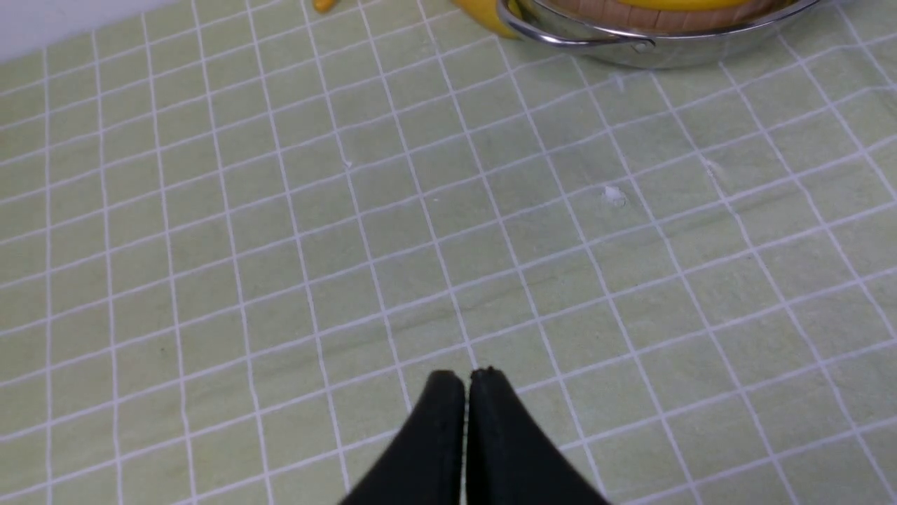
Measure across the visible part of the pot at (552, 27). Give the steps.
Real span ≈ 17.3 cm
Opposite edges: (517, 34), (776, 34)
Span in pixels = 776 - 517 = 259 px
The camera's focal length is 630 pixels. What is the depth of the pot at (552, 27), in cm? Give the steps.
Distance from the camera = focal length · real span / span in pixels = 630 · 17.3 / 259 = 42.1 cm
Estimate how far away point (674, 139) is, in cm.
44.3
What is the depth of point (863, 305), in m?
0.378
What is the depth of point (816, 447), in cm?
34.9
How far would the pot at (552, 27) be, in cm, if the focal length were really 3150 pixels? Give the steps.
Distance from the camera = focal length · real span / span in pixels = 3150 · 17.3 / 259 = 210.4 cm
